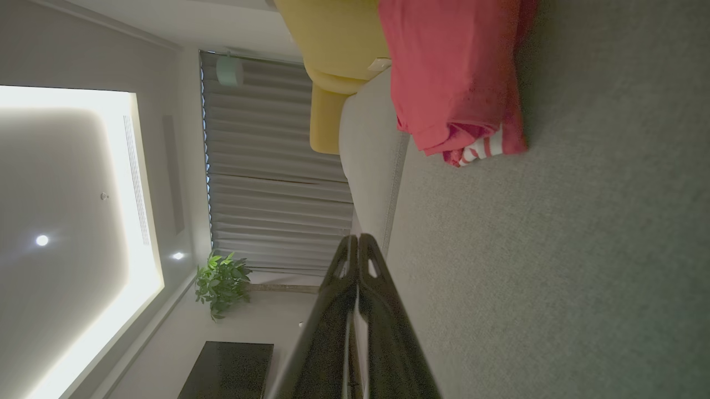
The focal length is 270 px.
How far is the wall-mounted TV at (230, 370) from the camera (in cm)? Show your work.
True size ≈ 69.9 cm
Edges: (191, 370), (268, 370)
Size in pixels = 268 - 191 = 77 px
Depth = focal length · true size / size in pixels = 270 · 69.9 / 77 = 245.1 cm
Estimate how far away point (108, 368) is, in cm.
230.5
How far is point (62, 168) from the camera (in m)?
1.89
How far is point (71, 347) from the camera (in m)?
2.07
